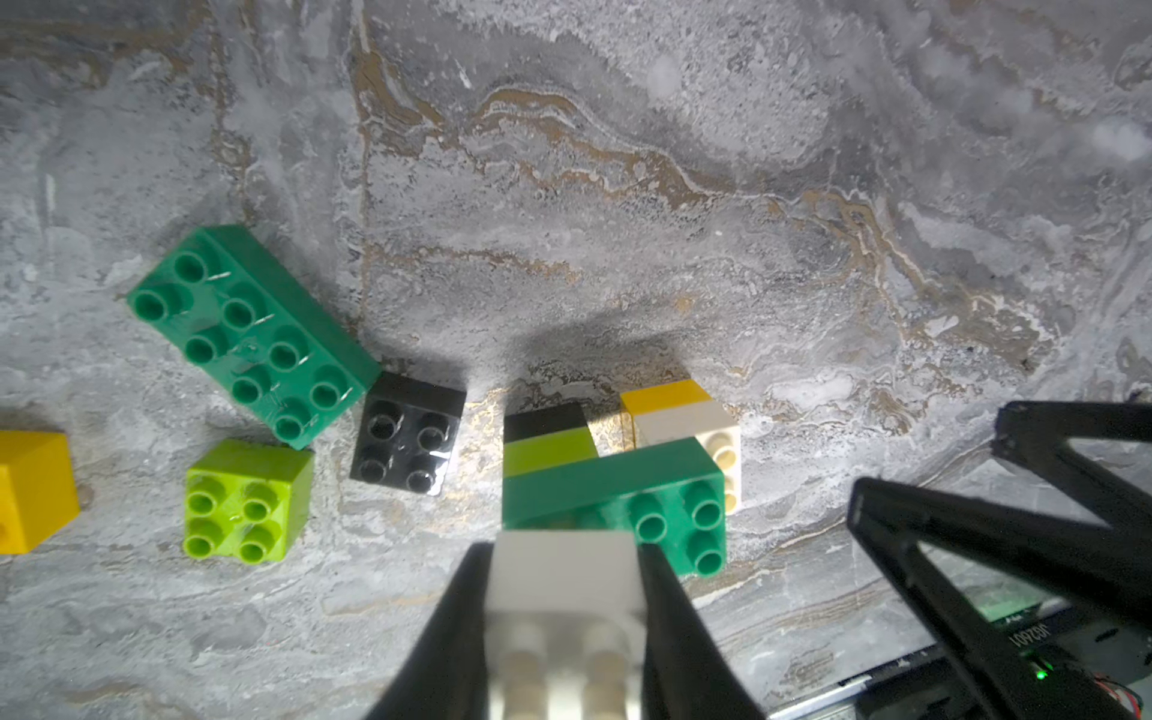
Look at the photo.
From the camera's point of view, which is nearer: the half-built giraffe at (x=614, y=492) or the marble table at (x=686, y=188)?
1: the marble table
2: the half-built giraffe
2
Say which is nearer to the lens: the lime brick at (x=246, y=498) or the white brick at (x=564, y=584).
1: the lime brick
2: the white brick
2
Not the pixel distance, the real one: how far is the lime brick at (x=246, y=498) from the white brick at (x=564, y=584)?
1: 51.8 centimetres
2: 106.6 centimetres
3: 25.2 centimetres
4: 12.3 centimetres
4
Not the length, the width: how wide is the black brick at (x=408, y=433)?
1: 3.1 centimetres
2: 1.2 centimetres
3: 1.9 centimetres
1
